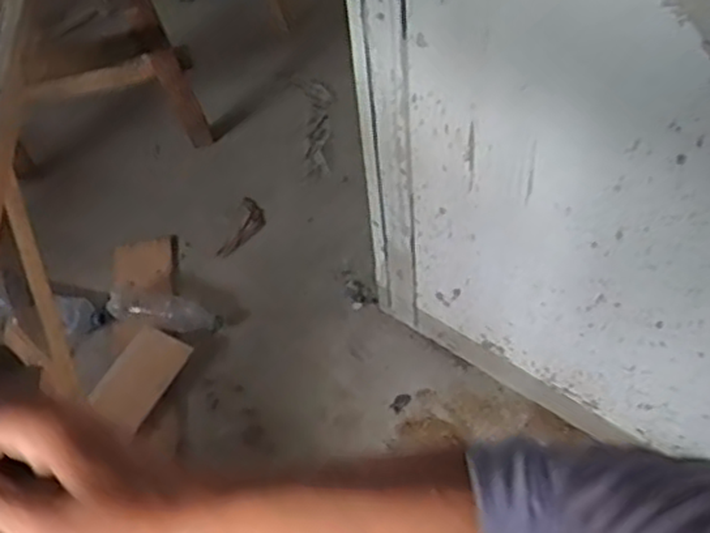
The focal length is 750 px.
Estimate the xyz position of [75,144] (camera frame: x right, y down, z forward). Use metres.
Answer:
(-0.665, -0.290, 1.770)

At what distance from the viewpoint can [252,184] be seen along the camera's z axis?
1899mm

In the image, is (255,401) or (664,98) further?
(255,401)

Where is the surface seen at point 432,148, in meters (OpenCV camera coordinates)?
(0.123, -0.188, 1.184)

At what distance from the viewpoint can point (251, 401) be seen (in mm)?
1579

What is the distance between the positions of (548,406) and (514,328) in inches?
8.99

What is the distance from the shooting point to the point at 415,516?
40.0 centimetres

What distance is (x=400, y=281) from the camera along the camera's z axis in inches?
62.55

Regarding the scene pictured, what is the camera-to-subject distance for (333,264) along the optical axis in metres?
1.784

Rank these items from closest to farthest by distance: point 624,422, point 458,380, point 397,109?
1. point 397,109
2. point 624,422
3. point 458,380

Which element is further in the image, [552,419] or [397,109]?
[552,419]

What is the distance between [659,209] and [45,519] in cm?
90.9

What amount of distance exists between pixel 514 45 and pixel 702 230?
35.5cm

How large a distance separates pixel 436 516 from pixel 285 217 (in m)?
1.394

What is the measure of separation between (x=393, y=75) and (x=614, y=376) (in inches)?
27.04

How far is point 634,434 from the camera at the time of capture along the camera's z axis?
1.446 m

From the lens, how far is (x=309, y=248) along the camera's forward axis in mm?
1764

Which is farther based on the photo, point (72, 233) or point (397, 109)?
point (72, 233)

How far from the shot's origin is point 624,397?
1377 mm

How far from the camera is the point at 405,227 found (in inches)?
55.93

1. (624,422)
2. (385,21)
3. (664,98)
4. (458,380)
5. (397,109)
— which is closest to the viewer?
(664,98)

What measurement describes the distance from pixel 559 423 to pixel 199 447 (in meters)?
0.746

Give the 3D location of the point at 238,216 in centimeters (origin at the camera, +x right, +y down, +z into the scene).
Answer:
(-29.4, -12.6, 187.3)
